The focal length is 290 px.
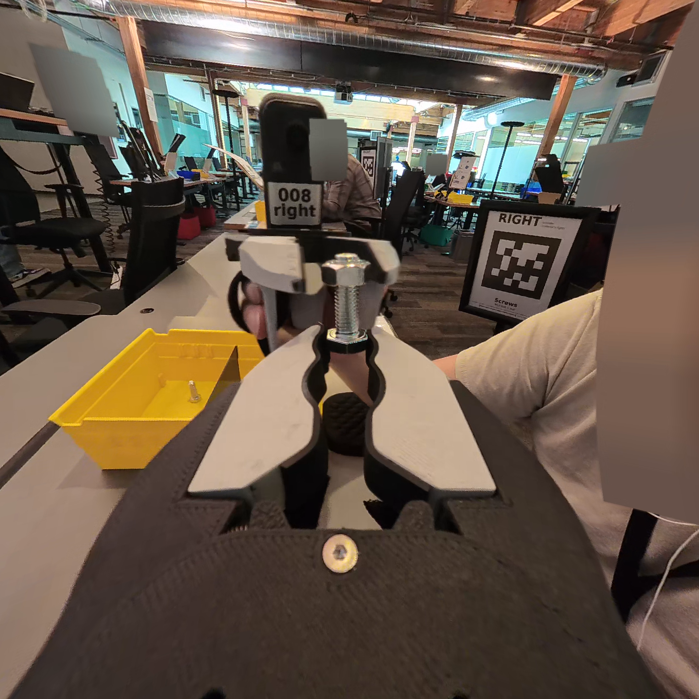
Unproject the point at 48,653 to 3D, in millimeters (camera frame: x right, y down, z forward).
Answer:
(-44, 45, 43)

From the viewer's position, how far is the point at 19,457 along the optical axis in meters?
0.388

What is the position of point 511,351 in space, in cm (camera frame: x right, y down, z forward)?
(20.1, 0.3, 36.5)

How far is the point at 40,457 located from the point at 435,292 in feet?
10.019

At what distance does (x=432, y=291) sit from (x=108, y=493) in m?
3.055

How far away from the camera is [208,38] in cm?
457.5

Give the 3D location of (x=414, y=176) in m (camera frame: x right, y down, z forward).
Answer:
(0.487, -1.296, 2.200)

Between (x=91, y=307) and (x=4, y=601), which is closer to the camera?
(x=4, y=601)

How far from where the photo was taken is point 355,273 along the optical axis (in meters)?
0.103

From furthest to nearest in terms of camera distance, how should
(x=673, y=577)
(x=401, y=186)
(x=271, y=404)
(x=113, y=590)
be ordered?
(x=401, y=186) > (x=673, y=577) > (x=271, y=404) > (x=113, y=590)

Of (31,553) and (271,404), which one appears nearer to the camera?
(271,404)

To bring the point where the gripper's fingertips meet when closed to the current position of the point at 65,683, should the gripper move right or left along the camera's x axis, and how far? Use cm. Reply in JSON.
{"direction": "left", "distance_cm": 3.6}

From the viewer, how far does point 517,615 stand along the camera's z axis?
0.043 m

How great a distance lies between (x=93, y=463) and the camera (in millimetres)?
387

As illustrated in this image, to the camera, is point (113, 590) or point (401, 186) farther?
point (401, 186)

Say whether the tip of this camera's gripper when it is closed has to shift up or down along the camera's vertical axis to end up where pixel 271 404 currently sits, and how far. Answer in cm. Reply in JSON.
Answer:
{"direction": "down", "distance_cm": 2.5}

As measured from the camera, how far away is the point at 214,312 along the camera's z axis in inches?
33.74

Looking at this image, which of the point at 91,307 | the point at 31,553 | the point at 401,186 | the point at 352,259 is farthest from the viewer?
the point at 401,186

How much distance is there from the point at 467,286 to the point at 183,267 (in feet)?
3.572

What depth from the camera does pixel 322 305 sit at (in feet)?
0.672

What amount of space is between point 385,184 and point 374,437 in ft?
6.596

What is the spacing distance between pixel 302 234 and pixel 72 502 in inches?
16.39

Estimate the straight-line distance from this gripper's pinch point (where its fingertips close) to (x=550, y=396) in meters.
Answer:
0.315

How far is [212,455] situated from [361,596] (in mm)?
45

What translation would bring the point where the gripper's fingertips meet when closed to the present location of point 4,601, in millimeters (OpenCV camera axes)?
(-312, 237, 122)

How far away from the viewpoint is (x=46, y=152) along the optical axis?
360.2 centimetres

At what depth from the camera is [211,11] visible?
4051mm
